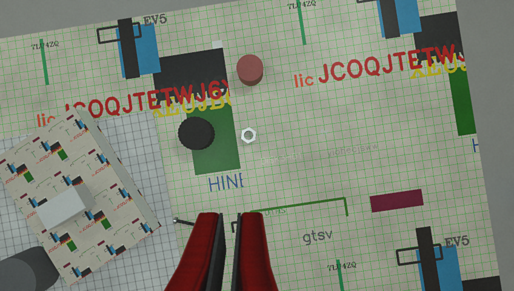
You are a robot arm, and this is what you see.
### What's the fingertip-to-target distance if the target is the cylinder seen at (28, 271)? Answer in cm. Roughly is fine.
37 cm.

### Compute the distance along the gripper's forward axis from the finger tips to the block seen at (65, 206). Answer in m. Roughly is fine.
0.16 m.

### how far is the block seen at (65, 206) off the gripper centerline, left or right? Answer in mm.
Left 220 mm.

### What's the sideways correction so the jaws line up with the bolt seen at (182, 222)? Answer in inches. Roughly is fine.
Left 4 in.

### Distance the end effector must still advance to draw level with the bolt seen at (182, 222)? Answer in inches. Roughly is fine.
7 in.

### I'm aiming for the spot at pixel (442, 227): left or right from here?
Right.

